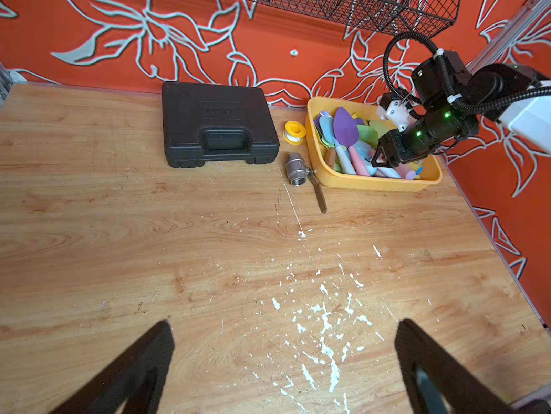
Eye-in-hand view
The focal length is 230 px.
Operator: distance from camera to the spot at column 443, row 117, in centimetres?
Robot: 39.2 centimetres
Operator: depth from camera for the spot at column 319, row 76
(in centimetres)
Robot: 63.7 centimetres
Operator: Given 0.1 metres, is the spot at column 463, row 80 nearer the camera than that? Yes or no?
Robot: No
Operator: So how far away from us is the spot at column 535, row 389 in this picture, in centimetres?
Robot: 44.7 centimetres
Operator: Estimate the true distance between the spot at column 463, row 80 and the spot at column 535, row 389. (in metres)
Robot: 0.571 metres
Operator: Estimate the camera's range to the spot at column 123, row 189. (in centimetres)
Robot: 44.0 centimetres
